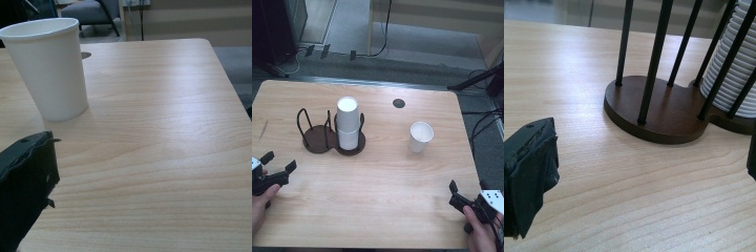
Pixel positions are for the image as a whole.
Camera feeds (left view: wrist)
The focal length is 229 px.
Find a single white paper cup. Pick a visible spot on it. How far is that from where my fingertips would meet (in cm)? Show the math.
Where the fingertips would meet: at (167, 139), depth ≈ 11.2 cm
Single white paper cup: at (48, 68), depth ≈ 20.7 cm
Forward = object depth − fingertip depth = 20.7 − 11.2 = 9.5 cm
Right of the fingertips ≈ -10.0 cm
Down from the fingertips ≈ -5.8 cm
Distance = √(forward² + right² + down²) = √(9.5² + (-10.0)² + (-5.8)²) = 15.0 cm
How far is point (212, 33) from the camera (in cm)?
145.6
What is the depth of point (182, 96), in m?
0.276
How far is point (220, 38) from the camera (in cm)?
147.3
